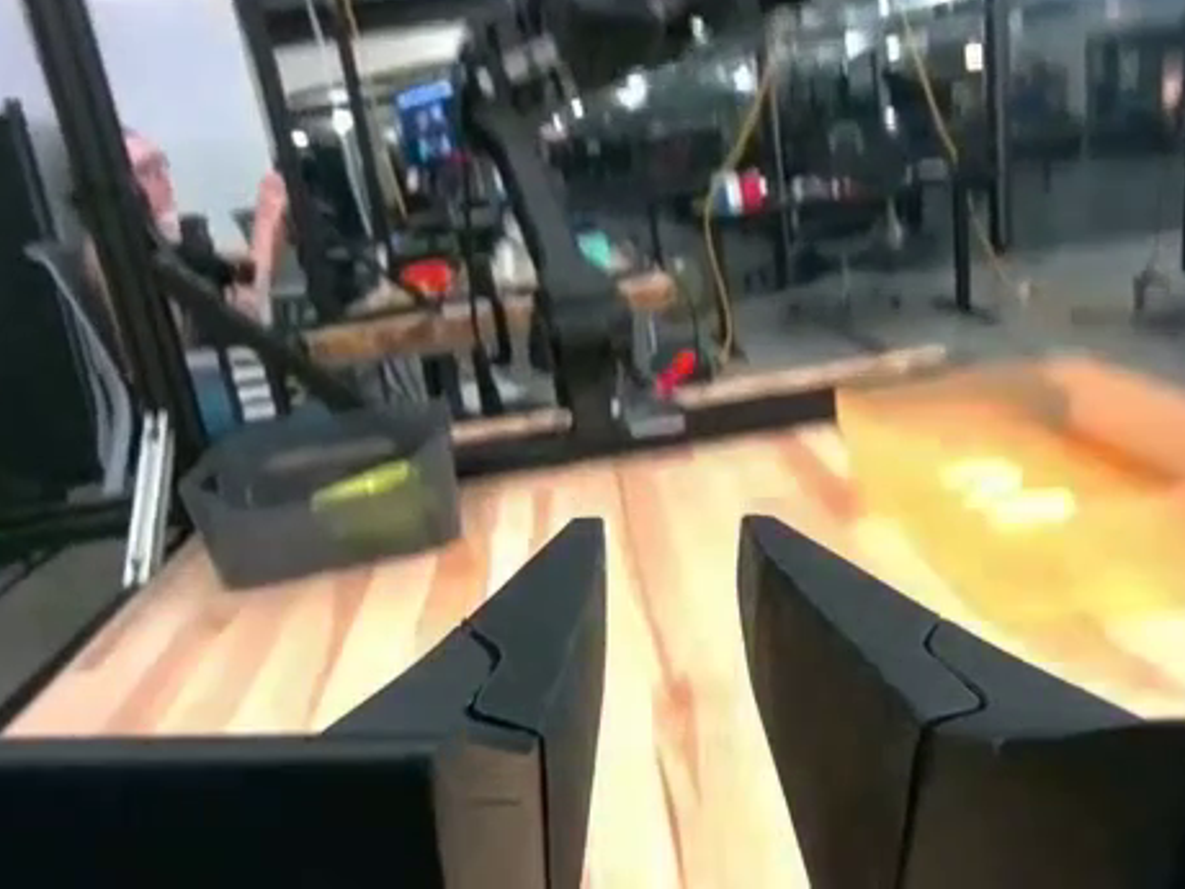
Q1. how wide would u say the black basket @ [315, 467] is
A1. 18.3 centimeters.

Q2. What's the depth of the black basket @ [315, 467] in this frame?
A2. 68.9 centimeters.

